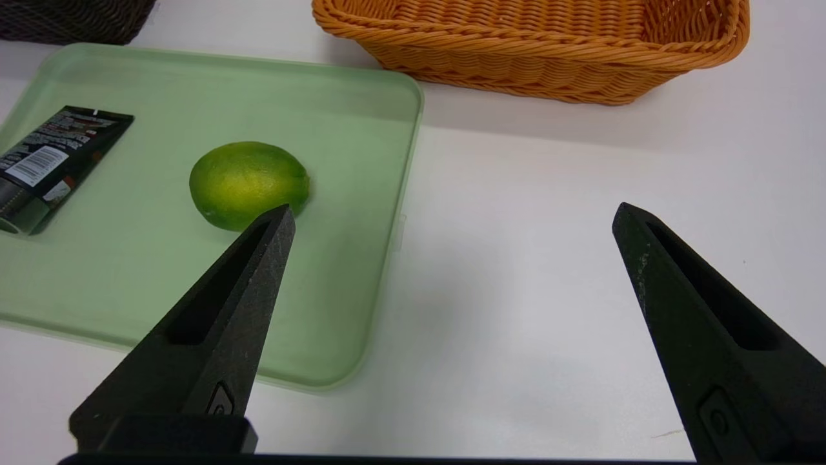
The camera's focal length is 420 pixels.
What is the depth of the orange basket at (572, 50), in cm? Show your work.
Physical size ≈ 25.2 cm
Edge pixels: (368, 52), (739, 52)
Size in pixels = 739 - 368 = 371 px
Depth = focal length × physical size / size in pixels = 420 × 25.2 / 371 = 28.5 cm
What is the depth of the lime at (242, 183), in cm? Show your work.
Physical size ≈ 7.8 cm
Edge pixels: (193, 198), (303, 167)
Size in pixels = √((303 - 193)² + (198 - 167)²) = 114 px
Depth = focal length × physical size / size in pixels = 420 × 7.8 / 114 = 28.7 cm
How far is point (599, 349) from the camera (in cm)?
28.0
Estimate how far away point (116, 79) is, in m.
0.41
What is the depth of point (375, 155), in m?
0.35
